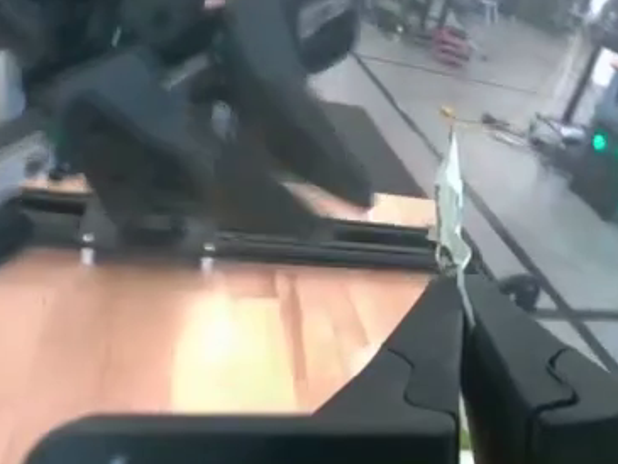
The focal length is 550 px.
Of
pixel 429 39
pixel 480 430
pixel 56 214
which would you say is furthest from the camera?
pixel 429 39

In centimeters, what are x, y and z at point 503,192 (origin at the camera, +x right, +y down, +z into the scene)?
(120.8, -24.7, 327.8)

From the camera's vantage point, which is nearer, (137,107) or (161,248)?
(137,107)

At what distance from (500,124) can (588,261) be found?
5.627 ft

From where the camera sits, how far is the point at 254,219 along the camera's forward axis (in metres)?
0.185

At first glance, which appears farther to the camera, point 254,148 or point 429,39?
point 429,39

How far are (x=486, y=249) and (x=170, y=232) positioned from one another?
7.491ft

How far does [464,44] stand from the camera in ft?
14.956

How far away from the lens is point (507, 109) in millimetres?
4274

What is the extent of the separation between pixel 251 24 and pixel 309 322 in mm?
386

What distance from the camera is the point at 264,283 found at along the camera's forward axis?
1.894 ft

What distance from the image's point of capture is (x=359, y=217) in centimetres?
71.7

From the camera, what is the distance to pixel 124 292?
1.730 feet

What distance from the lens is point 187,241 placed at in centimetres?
58.7

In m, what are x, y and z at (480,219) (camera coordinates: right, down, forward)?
(0.931, -0.068, 2.899)

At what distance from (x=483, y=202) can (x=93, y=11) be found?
3106 mm

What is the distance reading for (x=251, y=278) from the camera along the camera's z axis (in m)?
0.581

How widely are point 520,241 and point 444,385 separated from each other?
2.899 meters

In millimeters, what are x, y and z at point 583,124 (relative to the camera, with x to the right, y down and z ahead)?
(1955, -770, 3662)

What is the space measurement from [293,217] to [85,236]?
432 millimetres

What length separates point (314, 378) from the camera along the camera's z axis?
47.9 cm

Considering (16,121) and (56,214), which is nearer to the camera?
(16,121)

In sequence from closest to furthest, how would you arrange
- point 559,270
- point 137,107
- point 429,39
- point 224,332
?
1. point 137,107
2. point 224,332
3. point 559,270
4. point 429,39
